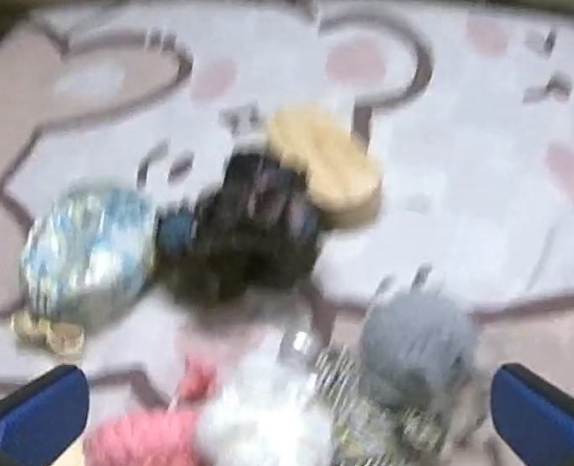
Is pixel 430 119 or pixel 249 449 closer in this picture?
pixel 249 449

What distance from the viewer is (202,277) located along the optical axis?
0.32m

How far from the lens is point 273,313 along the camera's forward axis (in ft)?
1.08

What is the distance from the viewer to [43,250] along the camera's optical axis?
0.34m

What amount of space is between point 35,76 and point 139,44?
0.329 ft

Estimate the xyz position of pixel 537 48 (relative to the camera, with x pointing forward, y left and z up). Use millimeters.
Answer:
(418, -185, 135)

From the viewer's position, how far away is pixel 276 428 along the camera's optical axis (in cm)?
23.4

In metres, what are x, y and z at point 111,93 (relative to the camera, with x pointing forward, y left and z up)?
(0.466, 0.138, 0.109)

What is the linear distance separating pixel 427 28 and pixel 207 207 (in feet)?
0.81

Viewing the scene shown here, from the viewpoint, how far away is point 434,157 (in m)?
0.38

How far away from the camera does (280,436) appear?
0.23m

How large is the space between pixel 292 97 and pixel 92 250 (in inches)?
7.06

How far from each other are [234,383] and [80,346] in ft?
0.41

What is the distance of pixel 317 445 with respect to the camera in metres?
0.23

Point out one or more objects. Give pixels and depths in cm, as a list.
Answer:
- white pom (266, 439): 23.1 cm

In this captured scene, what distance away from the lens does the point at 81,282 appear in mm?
324

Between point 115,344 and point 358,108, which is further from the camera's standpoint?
point 358,108

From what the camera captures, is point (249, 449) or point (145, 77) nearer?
point (249, 449)
